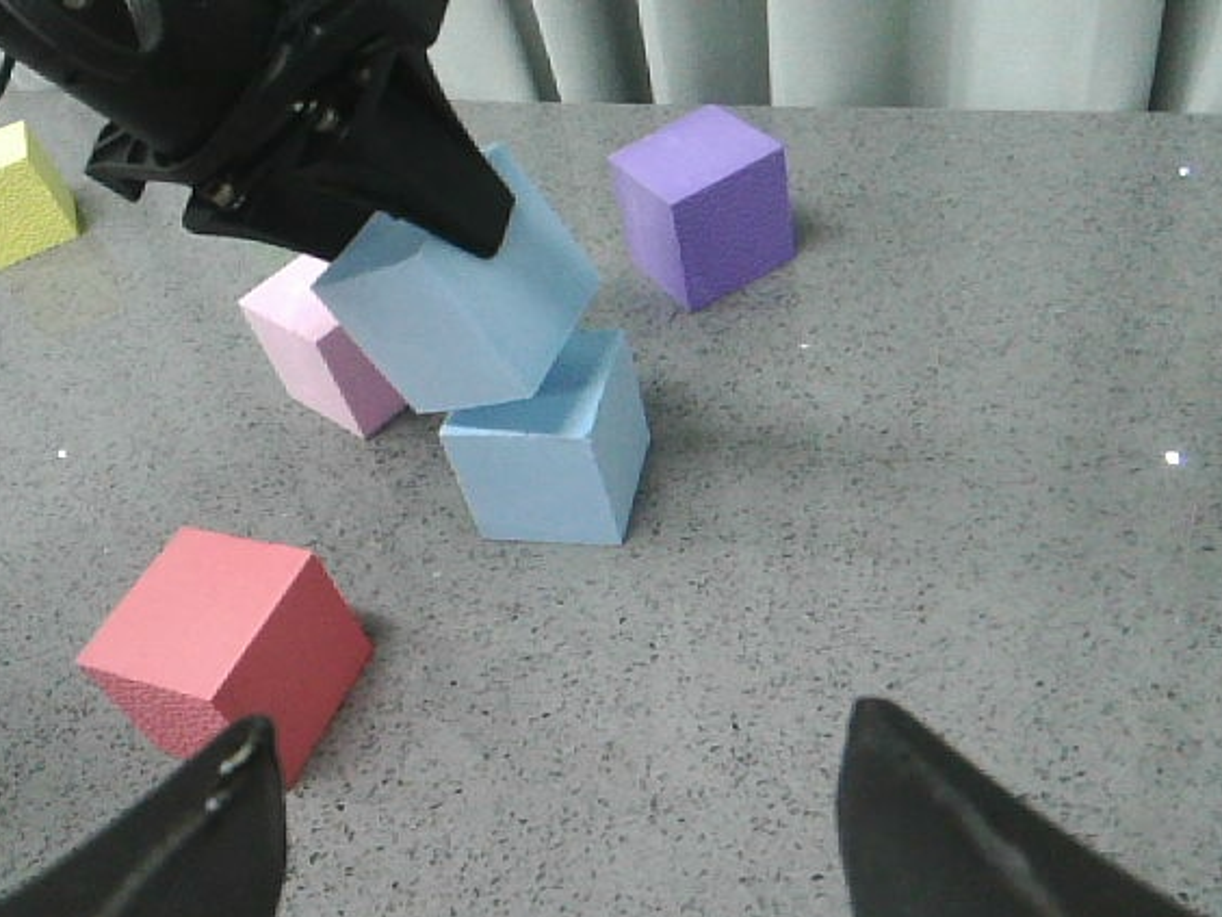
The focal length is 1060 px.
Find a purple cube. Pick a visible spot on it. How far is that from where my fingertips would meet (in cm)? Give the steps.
Where the fingertips would meet: at (584, 787), depth ≈ 11.7 cm
Purple cube: at (700, 204), depth ≈ 46.9 cm
Forward = object depth − fingertip depth = 46.9 − 11.7 = 35.2 cm
Right of the fingertips ≈ 6.0 cm
Down from the fingertips ≈ -15.9 cm
Straight-line distance = √(forward² + right² + down²) = √(35.2² + 6.0² + (-15.9)²) = 39.1 cm
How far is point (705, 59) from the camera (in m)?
0.64
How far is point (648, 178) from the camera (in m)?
0.48
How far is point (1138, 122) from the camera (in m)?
0.52
